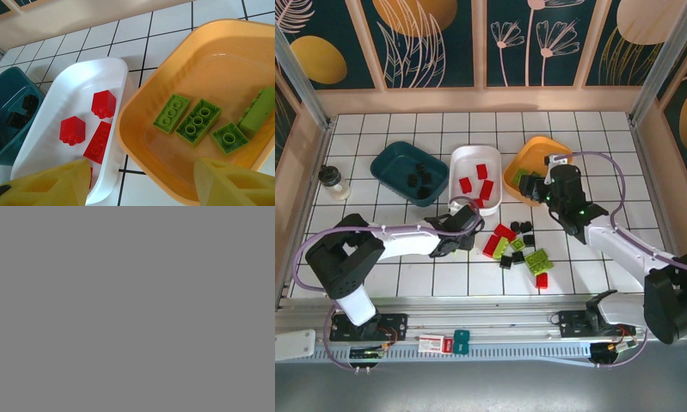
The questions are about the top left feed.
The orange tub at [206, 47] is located 0.262 meters from the end effector's fingertips.
